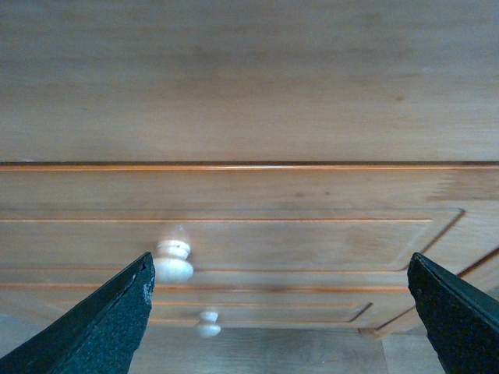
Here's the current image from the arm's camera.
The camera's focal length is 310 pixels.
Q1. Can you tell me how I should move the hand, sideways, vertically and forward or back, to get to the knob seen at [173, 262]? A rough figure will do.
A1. Left by 48 mm, down by 44 mm, forward by 46 mm

